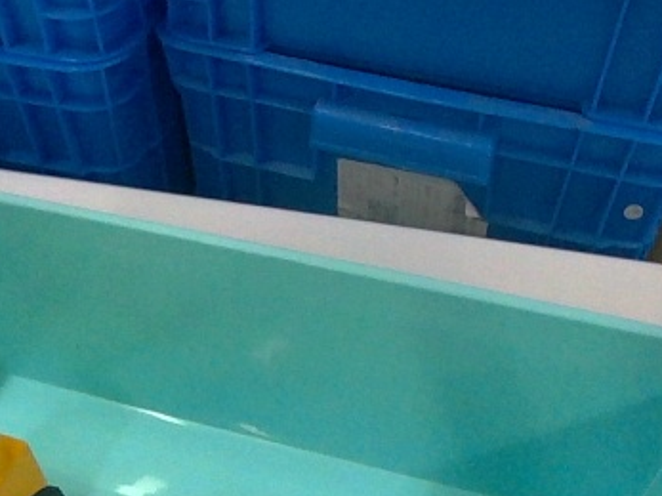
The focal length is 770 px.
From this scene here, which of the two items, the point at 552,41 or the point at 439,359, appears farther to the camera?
the point at 552,41

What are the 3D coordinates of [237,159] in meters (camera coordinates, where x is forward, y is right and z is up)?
(0.504, -0.061, 0.056)

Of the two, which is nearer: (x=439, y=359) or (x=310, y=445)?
(x=439, y=359)

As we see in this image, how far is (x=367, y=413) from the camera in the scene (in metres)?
0.282

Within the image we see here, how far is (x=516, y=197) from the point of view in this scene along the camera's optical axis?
1.478ft

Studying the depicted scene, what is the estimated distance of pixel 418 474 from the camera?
0.970 ft

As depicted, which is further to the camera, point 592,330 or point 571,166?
point 571,166

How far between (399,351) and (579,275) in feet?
0.574

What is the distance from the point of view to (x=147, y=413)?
1.050 feet

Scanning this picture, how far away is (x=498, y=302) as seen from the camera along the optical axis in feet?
0.770

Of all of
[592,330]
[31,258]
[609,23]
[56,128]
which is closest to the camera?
[592,330]

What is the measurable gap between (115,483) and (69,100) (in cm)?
25.6

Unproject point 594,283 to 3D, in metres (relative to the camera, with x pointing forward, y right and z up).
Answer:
(0.391, 0.134, -0.019)

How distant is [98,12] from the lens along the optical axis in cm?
42.9

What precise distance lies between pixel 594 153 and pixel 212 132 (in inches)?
9.08

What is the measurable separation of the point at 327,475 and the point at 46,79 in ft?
0.950

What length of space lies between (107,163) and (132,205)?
74 mm

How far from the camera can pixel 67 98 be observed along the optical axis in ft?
1.520

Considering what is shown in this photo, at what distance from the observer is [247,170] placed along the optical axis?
0.508 m

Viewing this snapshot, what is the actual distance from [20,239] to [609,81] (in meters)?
0.289

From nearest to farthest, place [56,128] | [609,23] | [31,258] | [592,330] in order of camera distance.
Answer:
1. [592,330]
2. [31,258]
3. [609,23]
4. [56,128]

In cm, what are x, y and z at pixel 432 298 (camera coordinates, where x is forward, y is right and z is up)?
(24.0, 3.2, -1.6)

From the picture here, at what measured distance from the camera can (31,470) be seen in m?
0.268
